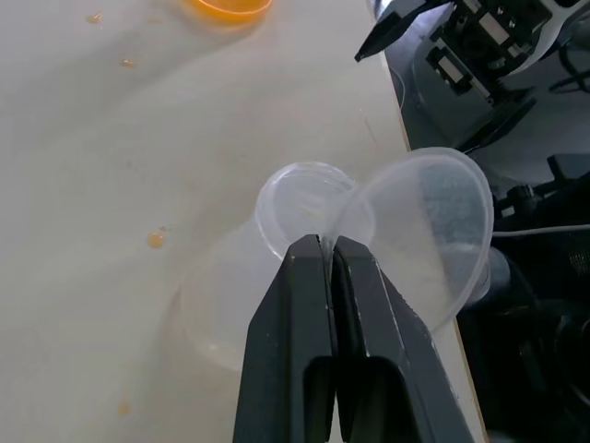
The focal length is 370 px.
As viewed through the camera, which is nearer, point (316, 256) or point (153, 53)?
point (316, 256)

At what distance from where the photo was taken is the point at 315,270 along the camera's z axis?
2.89 inches

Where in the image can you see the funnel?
(433, 232)

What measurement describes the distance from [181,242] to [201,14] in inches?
8.45

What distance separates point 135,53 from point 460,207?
0.894 ft

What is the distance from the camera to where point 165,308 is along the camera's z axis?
0.21 metres

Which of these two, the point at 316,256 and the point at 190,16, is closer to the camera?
the point at 316,256

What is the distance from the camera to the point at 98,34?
10.99 inches

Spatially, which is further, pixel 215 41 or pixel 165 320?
pixel 215 41

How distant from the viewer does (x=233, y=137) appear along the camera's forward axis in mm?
272

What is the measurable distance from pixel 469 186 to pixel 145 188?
19.7cm

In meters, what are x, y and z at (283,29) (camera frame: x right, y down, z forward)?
(-0.010, -0.180, 0.336)

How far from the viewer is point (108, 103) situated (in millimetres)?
258

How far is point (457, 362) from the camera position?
0.795ft

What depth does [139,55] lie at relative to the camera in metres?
0.28

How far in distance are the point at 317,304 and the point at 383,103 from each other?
307mm

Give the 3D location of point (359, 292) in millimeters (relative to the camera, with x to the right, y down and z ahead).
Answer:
(12, 13, 69)

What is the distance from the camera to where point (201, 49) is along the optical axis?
11.82 inches
